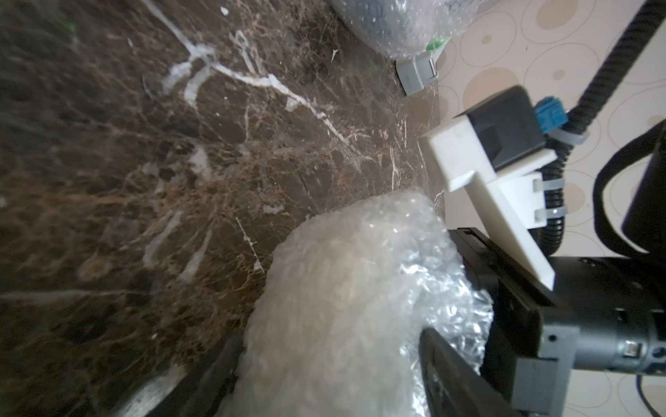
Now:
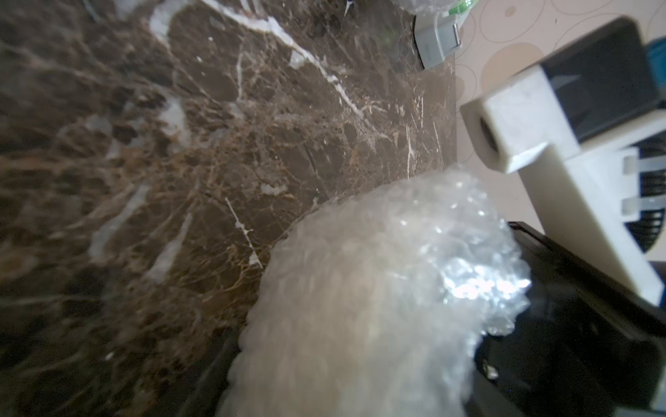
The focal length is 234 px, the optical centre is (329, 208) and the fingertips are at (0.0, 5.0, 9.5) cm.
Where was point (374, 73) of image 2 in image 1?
[359, 105]
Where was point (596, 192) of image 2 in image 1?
[508, 207]
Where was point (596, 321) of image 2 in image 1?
[512, 300]
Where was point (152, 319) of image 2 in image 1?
[183, 310]
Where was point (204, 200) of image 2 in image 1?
[220, 219]
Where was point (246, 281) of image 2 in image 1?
[251, 283]
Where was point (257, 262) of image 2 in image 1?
[260, 268]
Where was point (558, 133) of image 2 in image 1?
[481, 164]
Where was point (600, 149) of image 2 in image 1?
[509, 176]
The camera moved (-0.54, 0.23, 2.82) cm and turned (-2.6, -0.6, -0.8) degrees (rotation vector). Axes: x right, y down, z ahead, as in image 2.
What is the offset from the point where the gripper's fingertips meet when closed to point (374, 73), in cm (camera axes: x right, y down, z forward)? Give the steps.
Same point in image 1: (359, 105)
Lens distortion: small
Without the rotation = (359, 105) rotated by (2.6, 0.6, 0.8) degrees = (364, 92)
Disparity in y = 92 - 73 = 19 px
Pixels from centre = 92 - 208 = -116 px
Depth = (focal length * move down - pixels from centre * move ahead) / disparity = (234 * 0.23 - (-116) * 2.82) / 19 = (53.82 - (-327.12)) / 19 = 380.94 / 19 = 20.0 cm
Right of the camera: about 3.9 cm
Down from the camera: about -10.8 cm
From the fingertips = (right, down, depth) - fingertips = (3.9, -10.8, 20.0) - (0.0, 5.0, 9.5) = (3.9, -15.8, 10.5) cm
If I closed now, would that point be between the fingertips? no
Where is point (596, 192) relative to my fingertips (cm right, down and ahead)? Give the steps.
Same point in image 1: (508, 207)
Lens distortion: small
Without the rotation = (508, 207) rotated by (2.6, 0.6, 0.8) degrees = (512, 199)
Disparity in x = 512 - 596 = -84 px
Pixels from centre = 512 - 329 = 183 px
Depth = (focal length * move right - pixels from centre * move ahead) / disparity = (234 * (-0.54) - 183 * 2.82) / (-84) = (-126.36 - 516.06) / (-84) = -642.42 / (-84) = 7.6 cm
Right of the camera = (x - centre x) * depth / focal length = (596 - 329) * 7.6 / 234 = 8.7 cm
Down from the camera = (y - centre y) * depth / focal length = (192 - 208) * 7.6 / 234 = -0.5 cm
From the fingertips = (right, down, depth) - fingertips = (8.7, -0.5, 7.6) - (0.0, 5.0, 9.5) = (8.7, -5.5, -1.9) cm
If I closed now, would that point be between the fingertips? no
